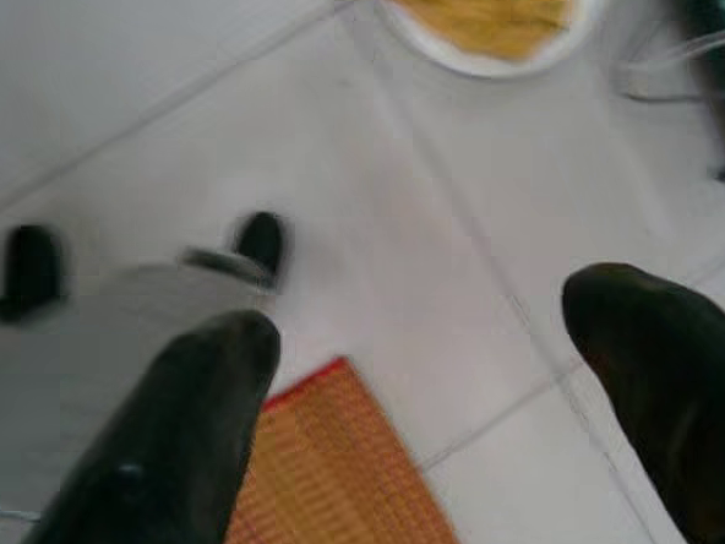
### How far apart, point to point, are the point at [284, 393] and the point at [426, 15]?
A) 75.4 cm B) 48.7 cm
B)

### is the camera less than 10 cm away from the point at [674, 380]
A) No B) Yes
B)

### If I'm looking through this camera, how far away is the point at [364, 63]?
A) 108.8 cm B) 59.6 cm
B)

### How far is the point at [426, 15] from where the picture was taken?
A) 29.9 cm B) 53.9 cm
B)

### camera distance: the point at [184, 344] less than the point at [587, 65]?
A) Yes B) No
A)

### Estimate depth: the point at [250, 44].
A) 57.6 cm B) 83.5 cm
A)

### From the point at [674, 380], how far is the point at [250, 44]?
A) 60.6 cm B) 96.0 cm C) 38.2 cm
A)

### the depth at the point at [284, 393]?
A) 65.1 cm B) 6.5 cm C) 14.1 cm D) 30.2 cm
A)

